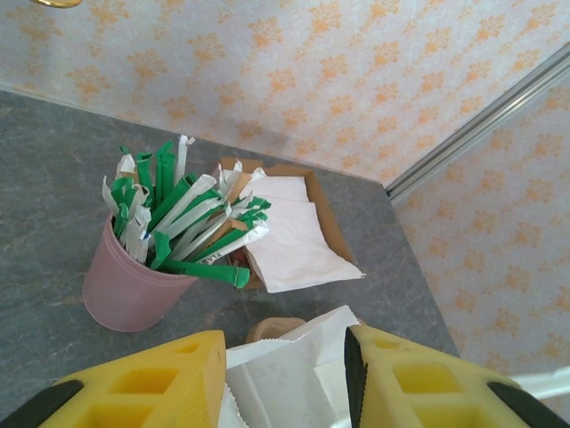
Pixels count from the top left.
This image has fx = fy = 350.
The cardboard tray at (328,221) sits 0.665 m from the camera.
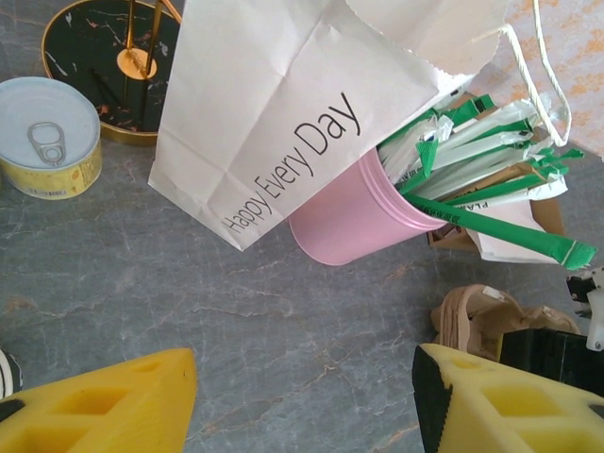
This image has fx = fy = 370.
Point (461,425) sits 0.065 m from the camera.
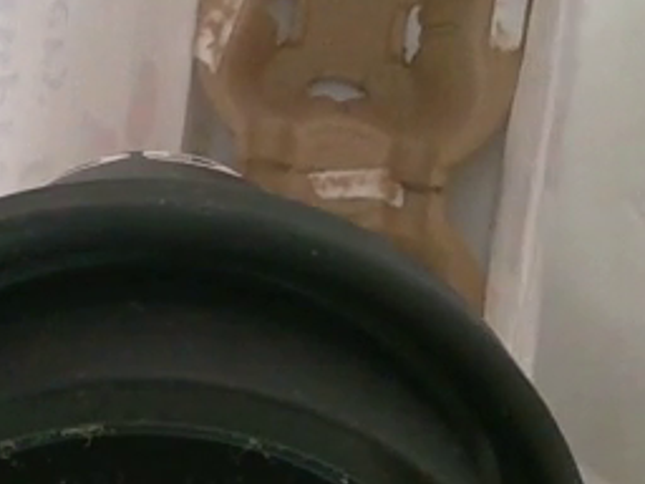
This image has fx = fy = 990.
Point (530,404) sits 0.094 m from the camera.
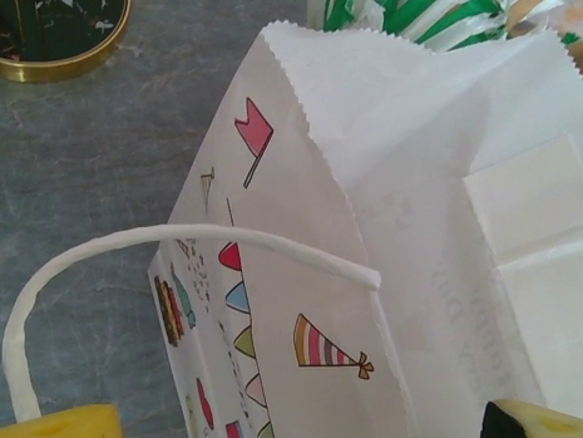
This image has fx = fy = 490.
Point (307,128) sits 0.124 m from the camera.
